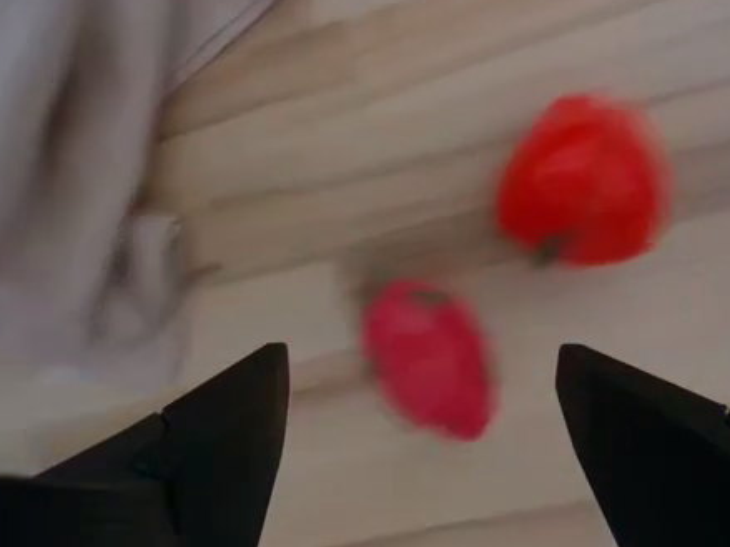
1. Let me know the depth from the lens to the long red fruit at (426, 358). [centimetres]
19.5
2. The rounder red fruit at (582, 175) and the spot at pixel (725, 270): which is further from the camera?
spot at pixel (725, 270)
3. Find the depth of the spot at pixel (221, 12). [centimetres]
22.4
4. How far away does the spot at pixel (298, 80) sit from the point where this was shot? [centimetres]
23.0
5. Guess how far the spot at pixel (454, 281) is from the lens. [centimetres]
23.3
